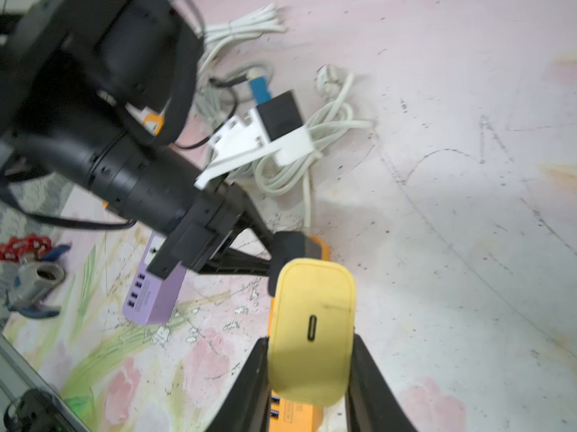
<question>Guess how far the yellow plug at pixel (313, 299) is from the lens. In millimetres, please.</question>
<answer>It's roughly 82 mm from the lens.</answer>
<question>Determine whether the spot at pixel (151, 183) or the spot at pixel (100, 247) is closer to the camera.</question>
<answer>The nearer one is the spot at pixel (151, 183).</answer>
<question>From the camera, how far is the spot at pixel (309, 292)? In millimetres, please.</question>
<answer>It's 82 mm away.</answer>
